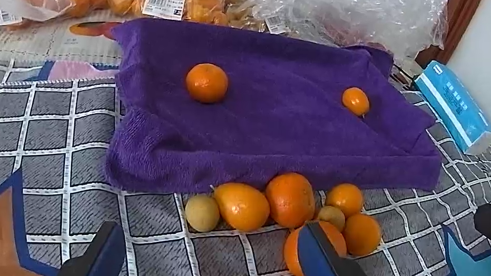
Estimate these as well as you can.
Grasp planning: width of the smaller orange fruit at column 207, row 81? A rough figure will do.
=> Something like 4 cm.
Any idea how far the purple towel at column 280, row 119 is from the blue tissue pack at column 473, row 134? A rough figure will do.
=> Somewhere around 32 cm.
Can you tell how far the blue tissue pack at column 473, row 134 is from the camera? A rough figure will do.
=> Roughly 36 cm.
